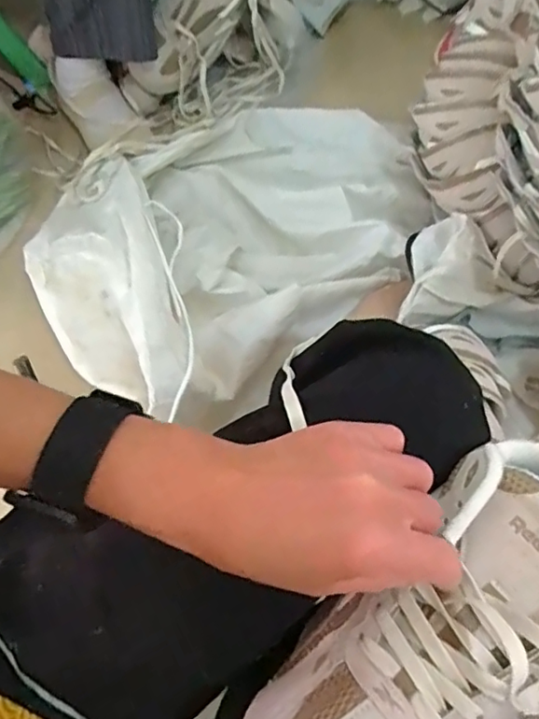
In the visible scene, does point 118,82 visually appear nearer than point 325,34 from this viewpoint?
Yes

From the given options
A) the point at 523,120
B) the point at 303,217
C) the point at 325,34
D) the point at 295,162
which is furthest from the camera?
the point at 325,34

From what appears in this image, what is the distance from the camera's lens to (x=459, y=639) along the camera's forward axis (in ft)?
0.862

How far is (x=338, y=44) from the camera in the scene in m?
1.032

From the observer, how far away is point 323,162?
87.6 cm

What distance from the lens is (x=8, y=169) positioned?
847mm

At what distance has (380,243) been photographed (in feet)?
2.447

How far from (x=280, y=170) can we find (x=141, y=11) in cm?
28.1

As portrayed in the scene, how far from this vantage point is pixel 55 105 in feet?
3.080

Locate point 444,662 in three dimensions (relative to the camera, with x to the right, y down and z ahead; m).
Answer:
(0.079, 0.136, 0.260)

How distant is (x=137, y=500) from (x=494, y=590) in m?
0.168

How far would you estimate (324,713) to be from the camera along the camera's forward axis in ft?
0.855

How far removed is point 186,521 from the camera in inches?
9.19

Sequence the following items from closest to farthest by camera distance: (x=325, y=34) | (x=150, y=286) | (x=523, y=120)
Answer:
(x=523, y=120)
(x=150, y=286)
(x=325, y=34)

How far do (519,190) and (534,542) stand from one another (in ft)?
1.317

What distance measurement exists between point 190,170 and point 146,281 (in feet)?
0.966

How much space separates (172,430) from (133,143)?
2.372 feet

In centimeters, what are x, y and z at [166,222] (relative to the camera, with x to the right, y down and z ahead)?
(-14.5, -19.2, 81.2)

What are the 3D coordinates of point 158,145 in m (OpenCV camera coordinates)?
(-0.164, -0.319, 0.858)

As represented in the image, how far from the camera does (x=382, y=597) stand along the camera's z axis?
0.921 feet

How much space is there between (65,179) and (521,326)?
0.705 m

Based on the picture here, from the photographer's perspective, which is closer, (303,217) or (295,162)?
(303,217)

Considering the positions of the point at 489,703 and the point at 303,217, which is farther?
the point at 303,217
